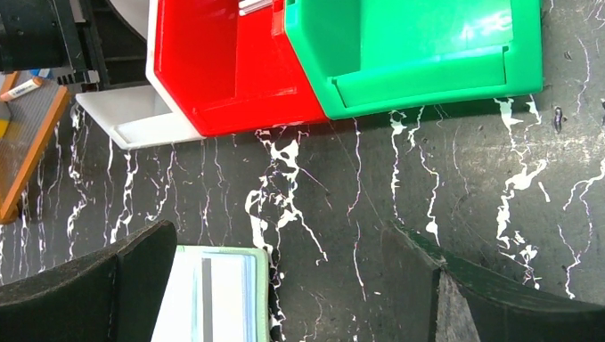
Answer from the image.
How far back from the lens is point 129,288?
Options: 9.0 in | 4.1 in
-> 4.1 in
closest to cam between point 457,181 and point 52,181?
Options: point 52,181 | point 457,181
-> point 457,181
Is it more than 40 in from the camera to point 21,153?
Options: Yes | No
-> No
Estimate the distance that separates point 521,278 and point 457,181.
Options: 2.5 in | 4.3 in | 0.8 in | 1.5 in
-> 2.5 in
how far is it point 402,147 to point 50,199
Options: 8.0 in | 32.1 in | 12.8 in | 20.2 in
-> 20.2 in
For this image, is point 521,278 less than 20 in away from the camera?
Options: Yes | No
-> Yes
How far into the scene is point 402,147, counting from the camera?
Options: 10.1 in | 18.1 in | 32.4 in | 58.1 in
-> 10.1 in
